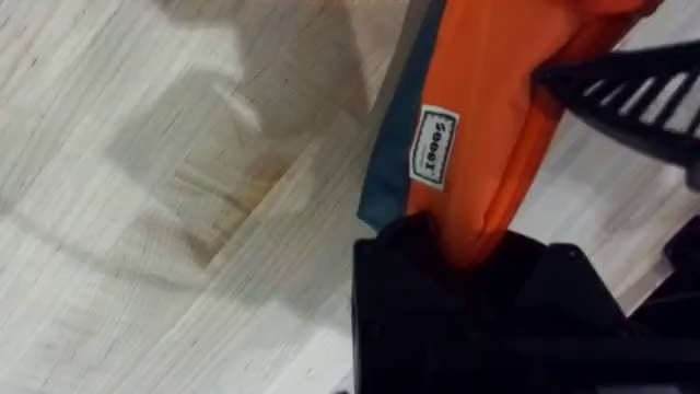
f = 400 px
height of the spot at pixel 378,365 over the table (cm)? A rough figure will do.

Measured up from the table, the spot at pixel 378,365 is at 15 cm.

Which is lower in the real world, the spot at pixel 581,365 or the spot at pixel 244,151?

Of the spot at pixel 581,365 and the spot at pixel 244,151, the spot at pixel 244,151 is lower.

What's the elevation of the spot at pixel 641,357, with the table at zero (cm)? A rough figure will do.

The spot at pixel 641,357 is 17 cm above the table.

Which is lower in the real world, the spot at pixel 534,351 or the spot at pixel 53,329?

The one that's lower is the spot at pixel 53,329.

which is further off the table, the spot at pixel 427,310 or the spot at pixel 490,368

Of the spot at pixel 427,310 and the spot at pixel 490,368, the spot at pixel 490,368 is higher.

